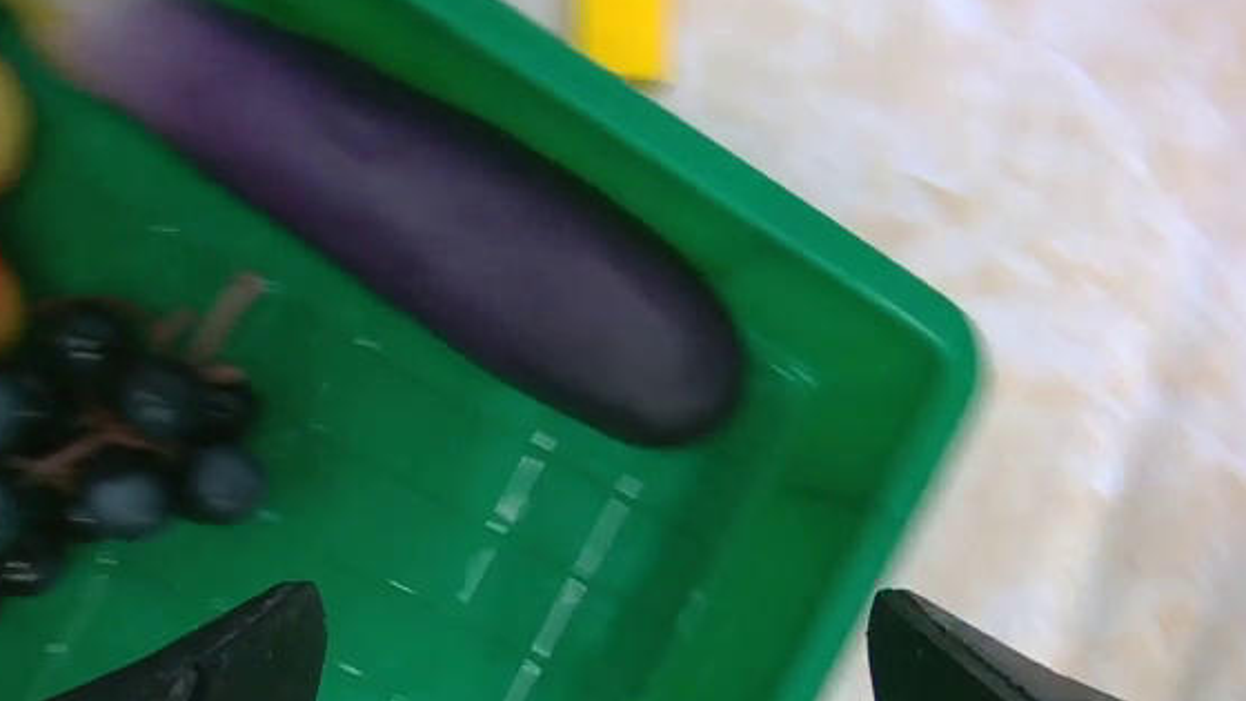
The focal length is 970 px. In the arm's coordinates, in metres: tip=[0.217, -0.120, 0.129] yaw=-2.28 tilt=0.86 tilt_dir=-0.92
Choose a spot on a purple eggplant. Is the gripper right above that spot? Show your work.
Purple eggplant: at (452, 223)
Spot straight below the gripper: (485, 548)
Error right in the image ≈ -0.013 m
Error up in the image ≈ 0.075 m
Image right, in the arm's axes = (cos(yaw), sin(yaw)) = (cos(-2.28), sin(-2.28)) = (-0.651, -0.759)
Image up, in the arm's axes = (-sin(yaw), cos(yaw)) = (0.759, -0.651)
Move = error right × image right + error up × image up = -0.013 × (-0.651, -0.759) + 0.075 × (0.759, -0.651) = (0.065, -0.039) m
Goal = tip + move = (0.217, -0.120) + (0.065, -0.039) = (0.282, -0.159) m
Distance to move = √(0.065² + (-0.039)²) = 0.076 m
Lined up (within 0.02 m)? 0.076 ≥ 0.02, so no
